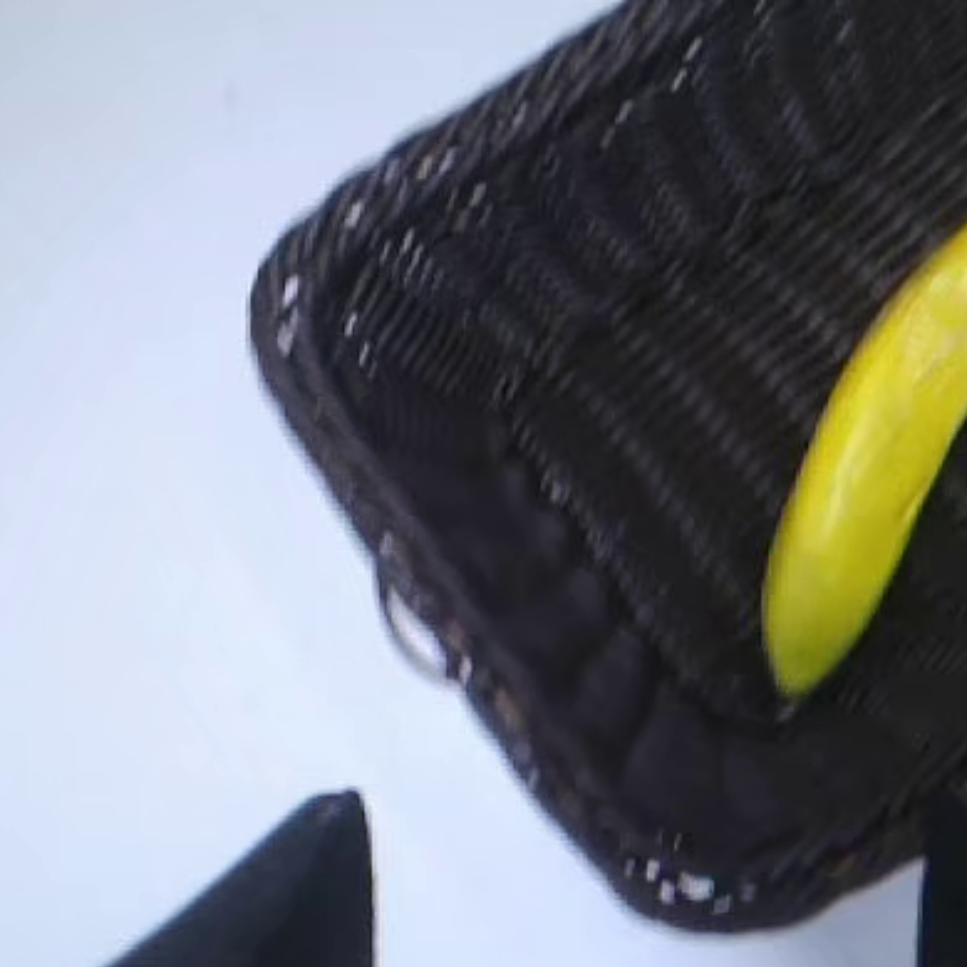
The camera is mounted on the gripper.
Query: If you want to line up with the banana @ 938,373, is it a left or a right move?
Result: Right.
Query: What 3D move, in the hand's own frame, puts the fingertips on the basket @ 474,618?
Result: Left 3.7 centimeters, down 3.8 centimeters, forward 15.7 centimeters.
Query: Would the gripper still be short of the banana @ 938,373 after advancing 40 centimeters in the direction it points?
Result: No.
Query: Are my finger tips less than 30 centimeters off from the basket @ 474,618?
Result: Yes.
